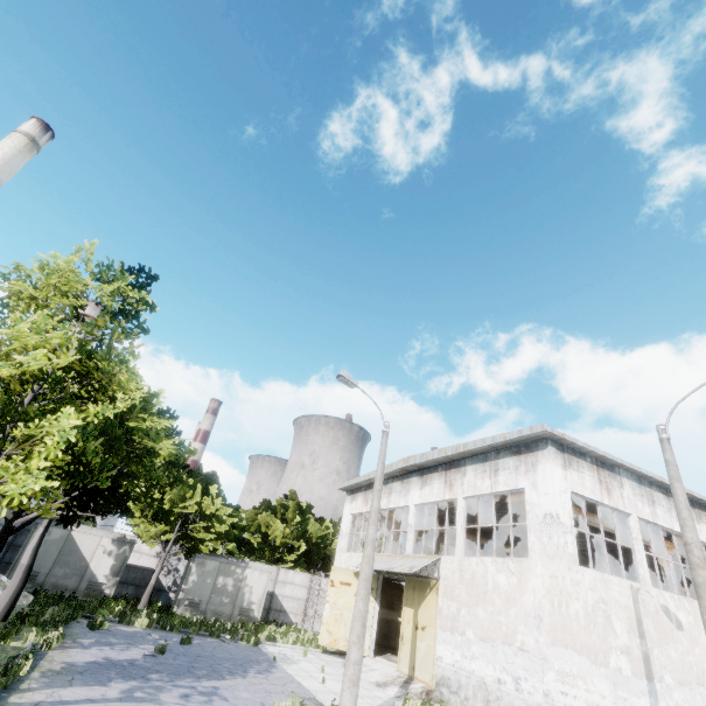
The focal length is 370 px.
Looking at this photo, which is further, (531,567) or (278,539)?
(278,539)

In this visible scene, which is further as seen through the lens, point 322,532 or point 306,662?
point 322,532

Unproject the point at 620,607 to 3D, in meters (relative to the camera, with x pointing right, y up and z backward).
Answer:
(9.54, -9.13, -13.18)

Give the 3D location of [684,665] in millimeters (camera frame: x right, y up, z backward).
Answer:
(12083, -11446, -13424)

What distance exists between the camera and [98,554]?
22.0 metres

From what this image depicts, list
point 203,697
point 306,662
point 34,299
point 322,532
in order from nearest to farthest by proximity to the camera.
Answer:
1. point 34,299
2. point 203,697
3. point 306,662
4. point 322,532

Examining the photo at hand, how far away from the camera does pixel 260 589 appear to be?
81.8 feet

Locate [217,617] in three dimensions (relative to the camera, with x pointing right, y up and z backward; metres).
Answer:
(-8.06, -15.87, -21.98)

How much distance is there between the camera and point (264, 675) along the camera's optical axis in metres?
13.8

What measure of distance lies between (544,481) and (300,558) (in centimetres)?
2350

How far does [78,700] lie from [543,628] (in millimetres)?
13387

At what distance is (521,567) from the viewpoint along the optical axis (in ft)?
45.8

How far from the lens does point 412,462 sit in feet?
72.3

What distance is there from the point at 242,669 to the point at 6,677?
7.93 m

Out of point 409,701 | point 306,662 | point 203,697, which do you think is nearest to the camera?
point 203,697

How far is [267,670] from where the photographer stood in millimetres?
14610

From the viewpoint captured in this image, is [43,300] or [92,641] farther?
[92,641]

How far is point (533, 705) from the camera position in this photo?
1172cm

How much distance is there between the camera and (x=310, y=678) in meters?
14.7

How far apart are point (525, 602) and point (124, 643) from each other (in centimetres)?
1517

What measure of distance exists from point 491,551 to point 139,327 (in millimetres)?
31081

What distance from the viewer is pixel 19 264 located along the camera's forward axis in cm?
884

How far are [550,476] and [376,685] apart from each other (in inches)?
458
